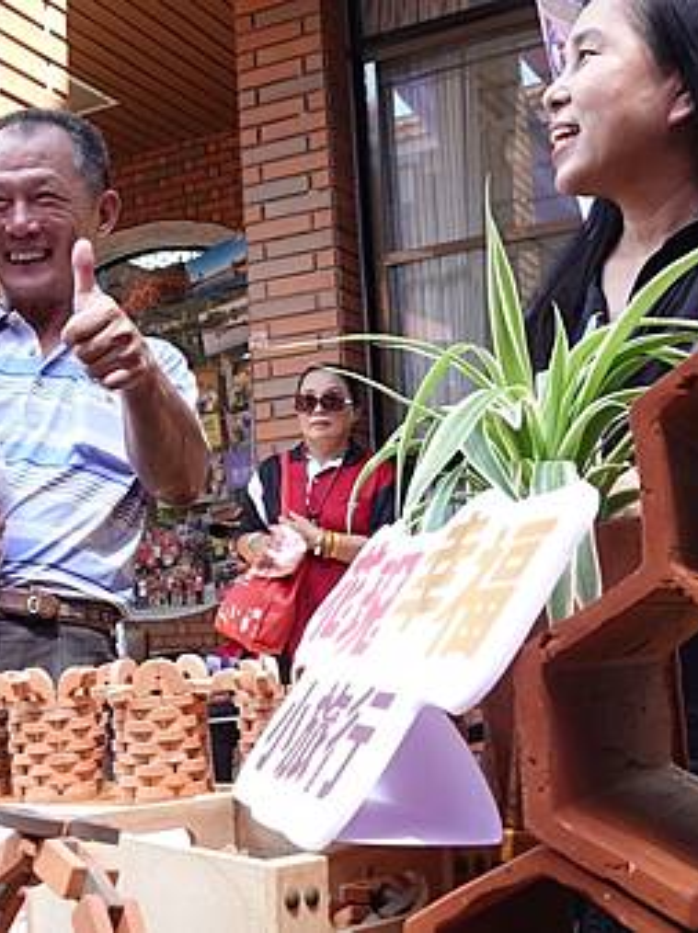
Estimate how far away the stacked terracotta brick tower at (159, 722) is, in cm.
114.0
